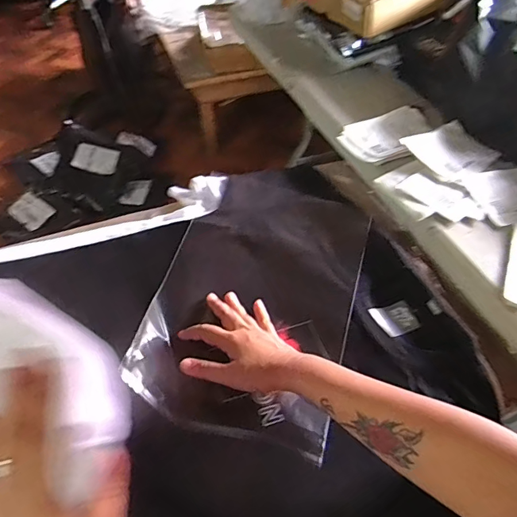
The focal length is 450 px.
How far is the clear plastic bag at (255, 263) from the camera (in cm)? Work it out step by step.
Opposite edges: (303, 195), (255, 439)
Real size ≈ 34.1 cm
Apparent size = √((303 - 255)² + (439 - 195)²) = 249 px
Distance from the camera = focal length × real size / apparent size = 450 × 34.1 / 249 = 61.6 cm
